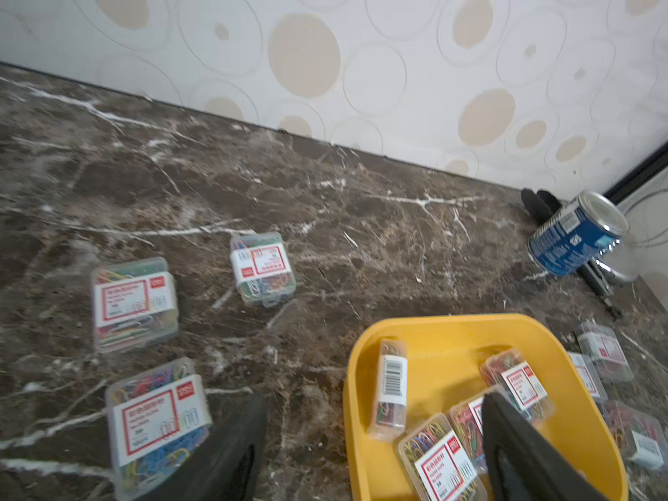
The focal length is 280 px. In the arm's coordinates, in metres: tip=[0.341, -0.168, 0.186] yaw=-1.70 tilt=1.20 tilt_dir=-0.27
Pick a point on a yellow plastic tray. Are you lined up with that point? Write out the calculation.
Yellow plastic tray: pixel (451, 343)
Spot straight below the gripper: (296, 463)
Offset right in the image: about 0.150 m
Offset up in the image: about 0.104 m
Image right, in the arm's axes = (cos(yaw), sin(yaw)) = (cos(-1.70), sin(-1.70)) = (-0.129, -0.992)
Image up, in the arm's axes = (-sin(yaw), cos(yaw)) = (0.992, -0.129)
Move = offset right * image right + offset up * image up = 0.150 * (-0.129, -0.992) + 0.104 * (0.992, -0.129) = (0.084, -0.162) m
New position = tip + move = (0.341, -0.168) + (0.084, -0.162) = (0.425, -0.330) m
Length of the move = sqrt(0.084^2 + (-0.162)^2) = 0.182 m
Lined up (within 0.02 m)? 0.182 >= 0.02, so no
